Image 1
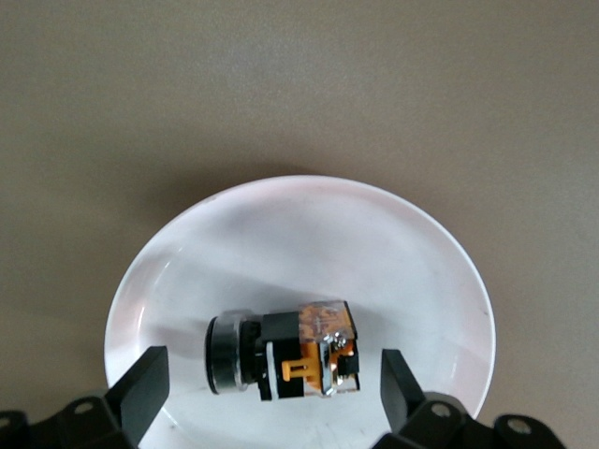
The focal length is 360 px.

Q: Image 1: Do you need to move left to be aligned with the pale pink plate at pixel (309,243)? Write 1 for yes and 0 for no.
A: 0
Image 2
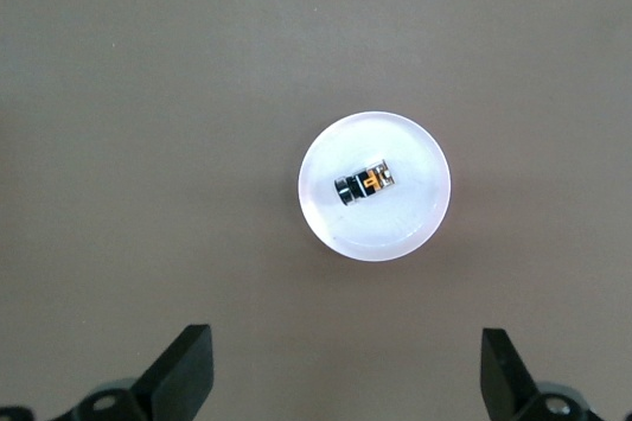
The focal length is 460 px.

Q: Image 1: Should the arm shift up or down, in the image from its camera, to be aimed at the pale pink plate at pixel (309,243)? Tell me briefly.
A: Up, in the camera frame.
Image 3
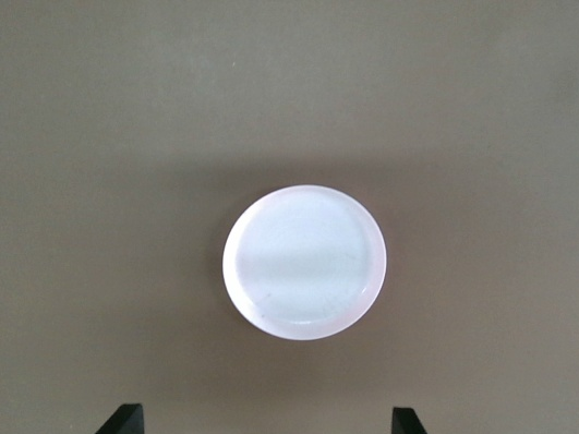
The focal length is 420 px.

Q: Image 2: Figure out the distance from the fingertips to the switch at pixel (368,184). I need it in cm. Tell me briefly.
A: About 37.9 centimetres straight-line.
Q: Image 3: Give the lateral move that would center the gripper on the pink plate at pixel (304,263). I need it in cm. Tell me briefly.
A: Estimate: 2.0 centimetres to the right.
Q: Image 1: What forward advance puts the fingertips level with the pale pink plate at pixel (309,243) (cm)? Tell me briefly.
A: 1.3 centimetres or so.
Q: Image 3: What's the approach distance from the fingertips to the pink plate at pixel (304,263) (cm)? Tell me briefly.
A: 33.1 centimetres more.
